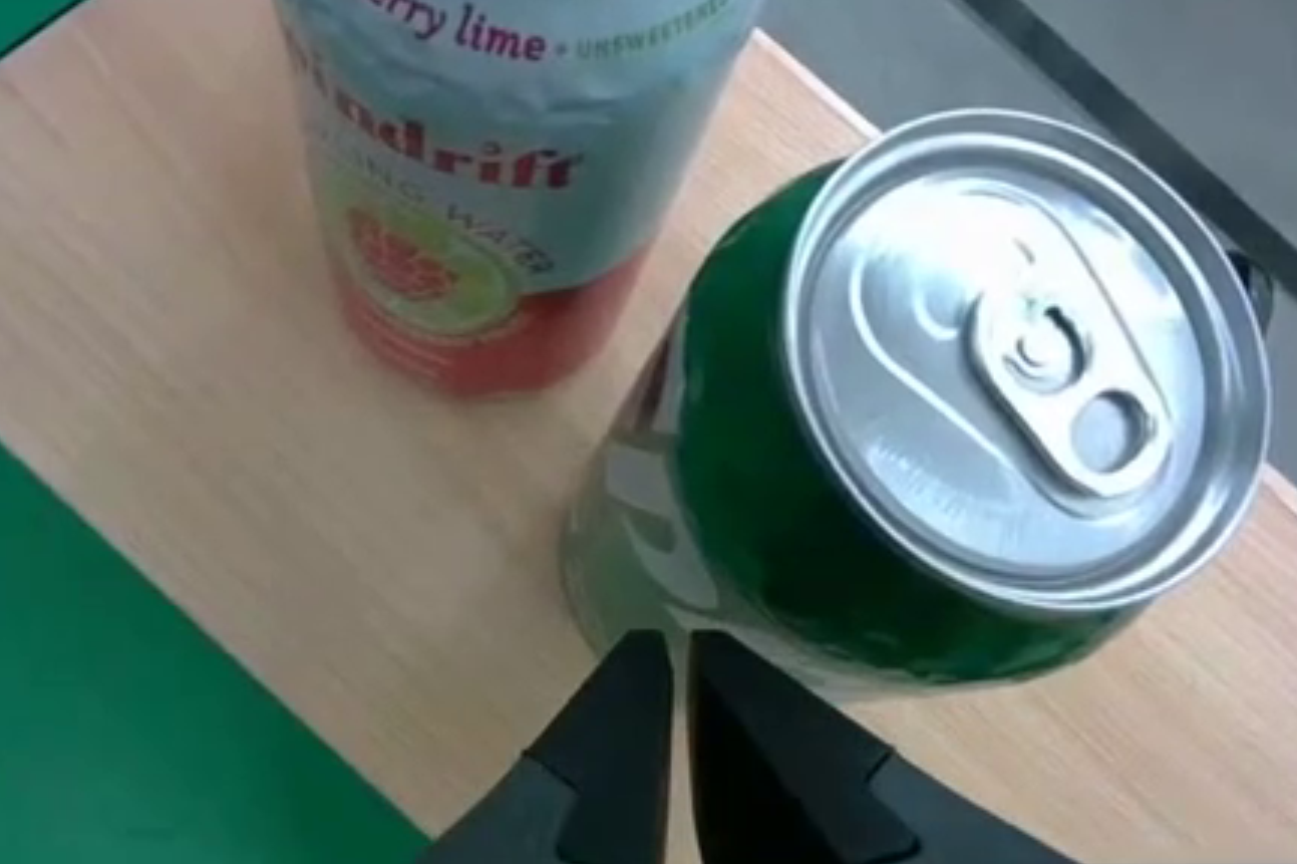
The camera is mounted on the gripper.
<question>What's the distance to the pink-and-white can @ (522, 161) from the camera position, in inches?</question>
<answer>4.8 in.</answer>
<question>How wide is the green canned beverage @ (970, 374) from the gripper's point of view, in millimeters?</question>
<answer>69 mm.</answer>
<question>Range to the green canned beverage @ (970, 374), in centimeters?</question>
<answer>10.3 cm.</answer>
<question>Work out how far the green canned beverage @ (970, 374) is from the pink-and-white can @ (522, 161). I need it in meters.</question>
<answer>0.061 m.</answer>
